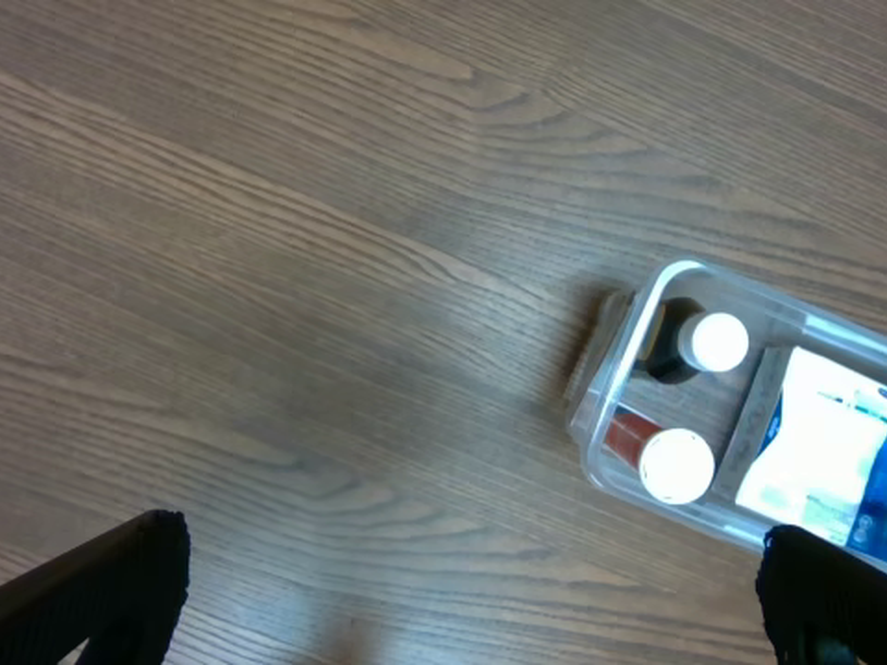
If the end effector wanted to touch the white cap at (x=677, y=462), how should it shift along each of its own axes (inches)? Move 3.7 inches right, 3.9 inches down and 5.8 inches forward.
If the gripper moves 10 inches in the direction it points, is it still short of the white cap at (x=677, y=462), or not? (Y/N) N
